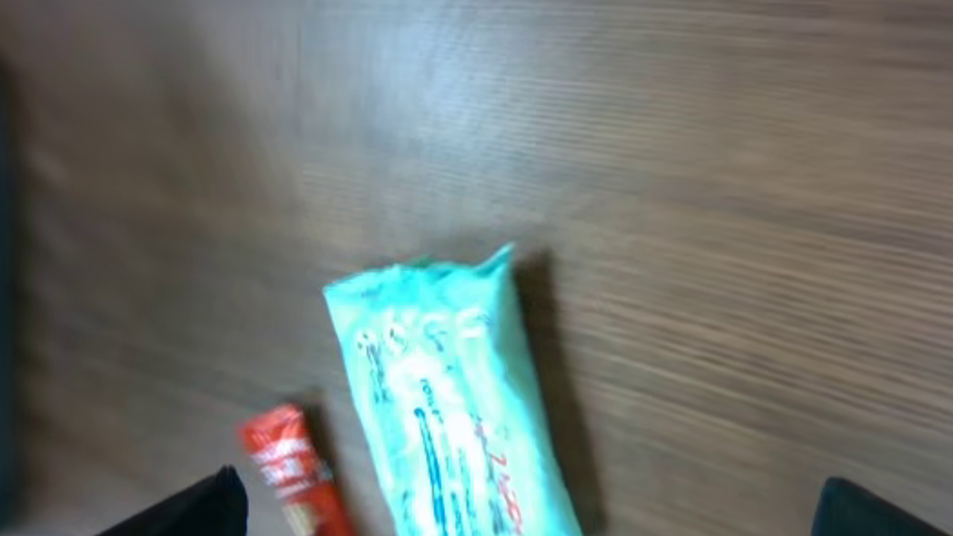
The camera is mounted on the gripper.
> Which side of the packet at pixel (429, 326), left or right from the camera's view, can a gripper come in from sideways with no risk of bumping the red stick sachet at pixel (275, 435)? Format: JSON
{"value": "right"}
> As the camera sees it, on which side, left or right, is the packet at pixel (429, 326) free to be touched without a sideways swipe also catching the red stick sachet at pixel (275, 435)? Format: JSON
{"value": "right"}
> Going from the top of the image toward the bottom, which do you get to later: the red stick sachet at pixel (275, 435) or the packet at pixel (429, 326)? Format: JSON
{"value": "the red stick sachet"}
